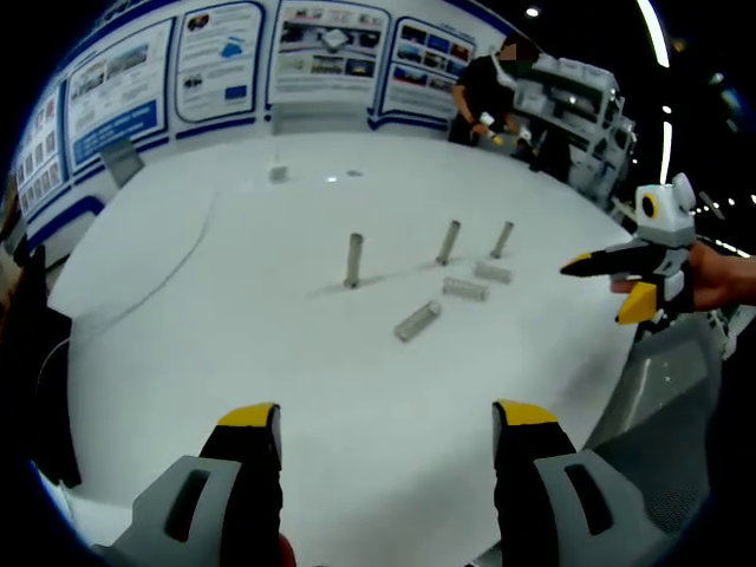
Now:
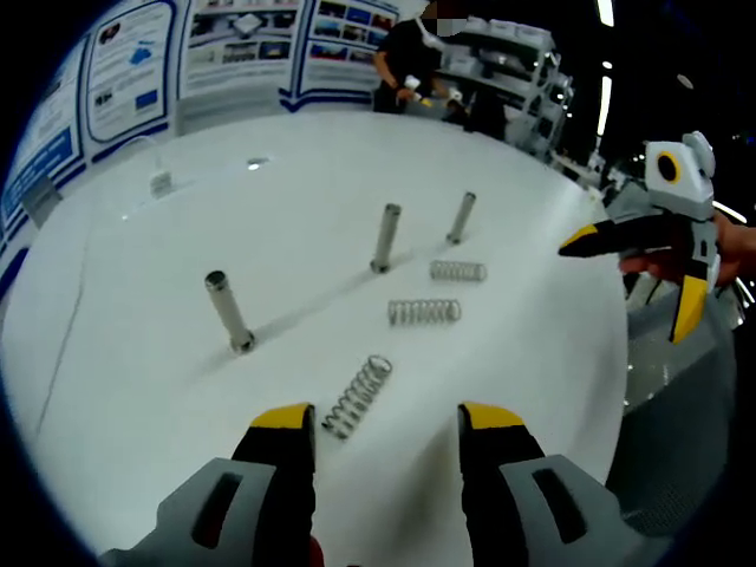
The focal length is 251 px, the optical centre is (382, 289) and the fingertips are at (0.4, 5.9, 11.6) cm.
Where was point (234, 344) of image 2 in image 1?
[346, 282]
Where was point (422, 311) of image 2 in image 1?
[465, 289]
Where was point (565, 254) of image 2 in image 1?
[565, 273]
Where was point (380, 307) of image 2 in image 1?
[439, 284]
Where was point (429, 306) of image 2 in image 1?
[470, 288]
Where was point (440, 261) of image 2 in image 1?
[482, 264]
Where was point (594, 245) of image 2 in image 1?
[590, 268]
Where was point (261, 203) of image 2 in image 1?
[362, 206]
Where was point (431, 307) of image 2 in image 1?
[472, 289]
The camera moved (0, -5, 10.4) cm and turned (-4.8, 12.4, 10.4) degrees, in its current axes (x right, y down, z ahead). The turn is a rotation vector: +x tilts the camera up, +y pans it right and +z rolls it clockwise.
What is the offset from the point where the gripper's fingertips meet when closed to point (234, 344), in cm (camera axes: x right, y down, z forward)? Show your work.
In image 1: (346, 282)
Lens distortion: too large to triangulate
Estimated depth ≈ 13.2 cm
Right of the camera ≈ -9.0 cm
Down from the camera ≈ 3.4 cm
From the fingertips = (right, down, depth) − fingertips = (-9.0, 3.4, 13.2) − (0.4, 5.9, 11.6) = (-9.4, -2.5, 1.6) cm
Would closing now pinch that exact spot? no
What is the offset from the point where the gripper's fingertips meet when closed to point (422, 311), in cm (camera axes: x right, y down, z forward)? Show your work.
In image 1: (465, 289)
Lens distortion: small
Corrected for the turn = (465, 289) rotated by (4.8, -12.4, -10.4) degrees = (405, 259)
Parallax in y = 259 − 311 = -52 px
Pixels from centre = 259 − 289 = -30 px
Depth = (focal length × move down − pixels from centre × move ahead) ÷ parallax = (251 × (-5) − (-30) × 10.4) ÷ (-52) = (-1255 − (-312)) ÷ (-52) = -943 ÷ (-52) = 18.1 cm
Right of the camera = (x − centre x) × depth ÷ focal length = (422 − 382) × 18.1 ÷ 251 = 2.9 cm
Down from the camera = (y − centre y) × depth ÷ focal length = (311 − 289) × 18.1 ÷ 251 = 1.6 cm
From the fingertips = (right, down, depth) − fingertips = (2.9, 1.6, 18.1) − (0.4, 5.9, 11.6) = (2.5, -4.3, 6.5) cm
Would closing now pinch that exact spot? no
